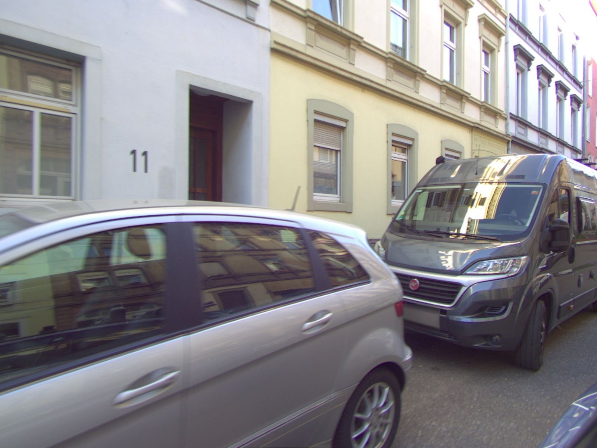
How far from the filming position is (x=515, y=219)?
14.5 ft

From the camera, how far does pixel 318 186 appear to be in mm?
7782

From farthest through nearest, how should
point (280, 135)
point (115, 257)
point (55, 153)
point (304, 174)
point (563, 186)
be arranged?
point (304, 174)
point (280, 135)
point (55, 153)
point (563, 186)
point (115, 257)

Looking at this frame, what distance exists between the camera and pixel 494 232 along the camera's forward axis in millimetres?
4272

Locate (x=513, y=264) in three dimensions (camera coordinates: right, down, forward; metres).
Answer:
(2.24, 0.40, 3.93)

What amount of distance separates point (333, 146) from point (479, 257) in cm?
459

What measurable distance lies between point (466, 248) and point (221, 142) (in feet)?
15.9

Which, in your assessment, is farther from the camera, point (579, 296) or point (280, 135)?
point (579, 296)

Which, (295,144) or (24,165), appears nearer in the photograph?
(24,165)

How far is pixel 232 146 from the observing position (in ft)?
22.6

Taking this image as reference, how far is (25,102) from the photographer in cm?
444

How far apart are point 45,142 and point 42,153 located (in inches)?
6.3

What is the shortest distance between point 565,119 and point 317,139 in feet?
58.9

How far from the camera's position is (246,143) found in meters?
6.54

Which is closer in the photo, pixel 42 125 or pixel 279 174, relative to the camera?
pixel 42 125

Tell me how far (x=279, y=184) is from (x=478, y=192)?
382 centimetres

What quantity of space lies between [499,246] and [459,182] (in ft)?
4.91

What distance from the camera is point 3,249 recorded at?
1201 mm

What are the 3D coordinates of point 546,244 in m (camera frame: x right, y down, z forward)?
(2.63, 0.21, 4.03)

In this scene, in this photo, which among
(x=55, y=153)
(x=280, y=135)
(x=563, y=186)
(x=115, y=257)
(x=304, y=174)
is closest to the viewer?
(x=115, y=257)

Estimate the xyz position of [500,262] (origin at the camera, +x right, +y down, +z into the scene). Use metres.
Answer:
(2.14, 0.39, 4.00)

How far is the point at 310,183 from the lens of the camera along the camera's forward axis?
24.0 feet

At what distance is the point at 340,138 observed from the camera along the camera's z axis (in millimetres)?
8101
